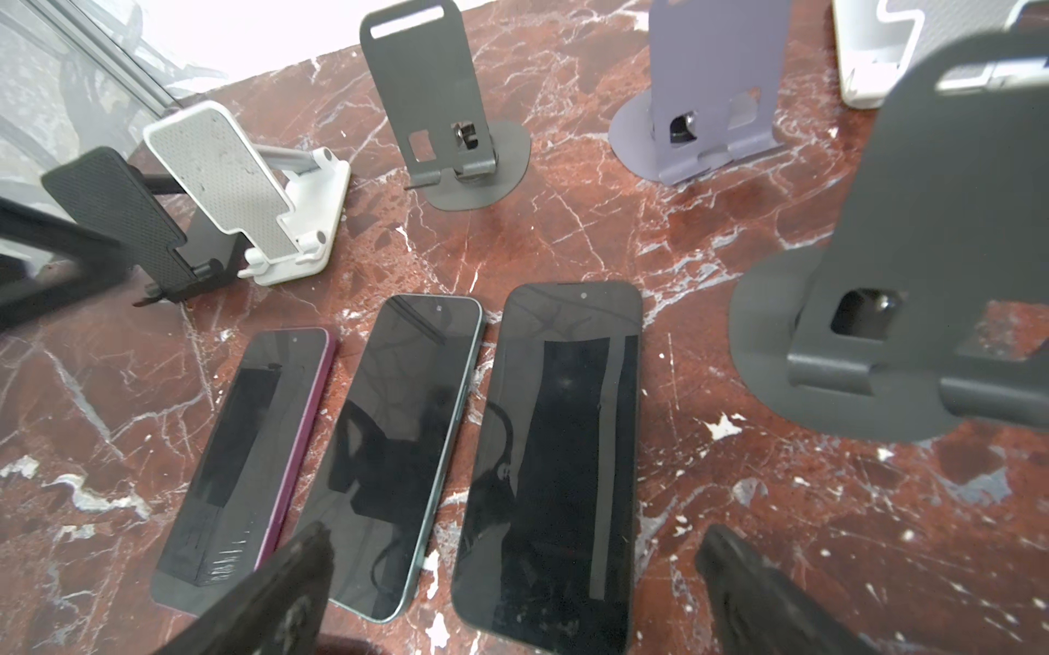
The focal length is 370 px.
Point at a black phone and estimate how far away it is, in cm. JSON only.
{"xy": [544, 565], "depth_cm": 14.6}
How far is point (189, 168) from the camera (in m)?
0.23
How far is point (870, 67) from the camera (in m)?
0.18
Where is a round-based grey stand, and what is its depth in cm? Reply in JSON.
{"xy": [457, 194], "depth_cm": 26.7}
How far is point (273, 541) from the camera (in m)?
0.19
